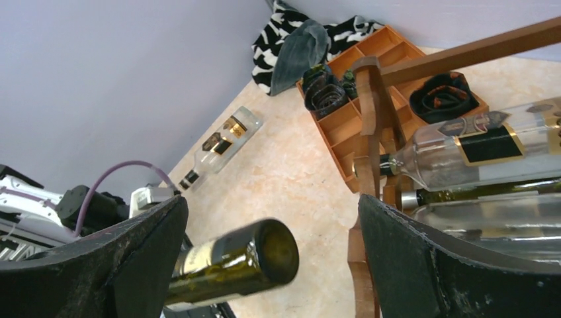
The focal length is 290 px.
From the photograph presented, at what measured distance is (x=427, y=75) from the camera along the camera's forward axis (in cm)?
31.8

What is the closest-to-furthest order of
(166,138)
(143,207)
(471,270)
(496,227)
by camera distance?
1. (471,270)
2. (496,227)
3. (143,207)
4. (166,138)

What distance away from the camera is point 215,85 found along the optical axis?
0.97 meters

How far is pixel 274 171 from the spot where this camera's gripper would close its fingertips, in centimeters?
53.9

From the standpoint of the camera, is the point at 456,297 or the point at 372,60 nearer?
the point at 456,297

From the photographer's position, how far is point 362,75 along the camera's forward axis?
1.058ft

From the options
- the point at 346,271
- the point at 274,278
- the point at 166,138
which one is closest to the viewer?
the point at 274,278

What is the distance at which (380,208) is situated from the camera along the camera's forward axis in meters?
0.12

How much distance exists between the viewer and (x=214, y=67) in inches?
36.98

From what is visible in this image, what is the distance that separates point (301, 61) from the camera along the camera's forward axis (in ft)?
2.60

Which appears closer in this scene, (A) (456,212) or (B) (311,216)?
(A) (456,212)

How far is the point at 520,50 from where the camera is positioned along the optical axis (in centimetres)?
27.7

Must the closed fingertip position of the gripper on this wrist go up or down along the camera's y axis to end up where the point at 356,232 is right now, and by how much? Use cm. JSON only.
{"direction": "down", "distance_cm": 3.8}

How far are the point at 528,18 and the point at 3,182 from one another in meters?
0.98

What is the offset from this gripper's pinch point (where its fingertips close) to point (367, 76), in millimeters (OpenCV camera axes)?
(101, -114, 169)

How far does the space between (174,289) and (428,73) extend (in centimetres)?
38.3

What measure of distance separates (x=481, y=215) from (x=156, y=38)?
86.0 centimetres

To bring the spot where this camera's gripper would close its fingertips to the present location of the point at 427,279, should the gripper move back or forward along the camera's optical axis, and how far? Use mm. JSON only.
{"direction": "back", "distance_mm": 68}

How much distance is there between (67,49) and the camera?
69.8 centimetres

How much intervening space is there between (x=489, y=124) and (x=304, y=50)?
0.59 metres

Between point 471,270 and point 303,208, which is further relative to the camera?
point 303,208

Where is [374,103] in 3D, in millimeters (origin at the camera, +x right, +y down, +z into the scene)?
(104, -63, 316)

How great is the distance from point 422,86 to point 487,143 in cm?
24.6

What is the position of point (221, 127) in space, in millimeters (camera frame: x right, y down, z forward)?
(-162, -92, 788)

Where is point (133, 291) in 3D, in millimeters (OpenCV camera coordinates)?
(-48, 43, 93)

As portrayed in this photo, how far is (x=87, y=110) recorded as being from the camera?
0.77 m

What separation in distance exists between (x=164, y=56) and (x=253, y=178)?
1.512 feet
